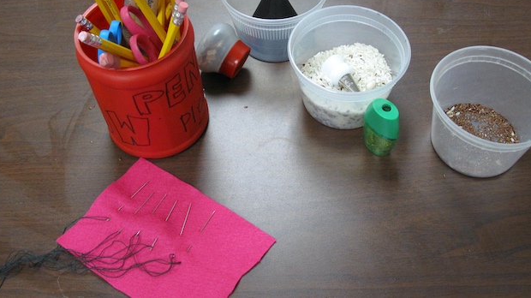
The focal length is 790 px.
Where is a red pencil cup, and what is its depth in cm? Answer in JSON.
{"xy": [148, 95], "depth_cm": 64.7}
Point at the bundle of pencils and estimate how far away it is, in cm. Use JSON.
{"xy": [142, 13], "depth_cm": 64.0}
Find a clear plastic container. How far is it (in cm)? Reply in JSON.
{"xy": [497, 94], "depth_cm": 72.9}
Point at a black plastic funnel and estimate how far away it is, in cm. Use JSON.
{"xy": [274, 0], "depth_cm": 76.9}
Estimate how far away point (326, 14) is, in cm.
74.8
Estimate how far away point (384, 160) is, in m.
0.699
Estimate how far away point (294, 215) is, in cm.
66.7
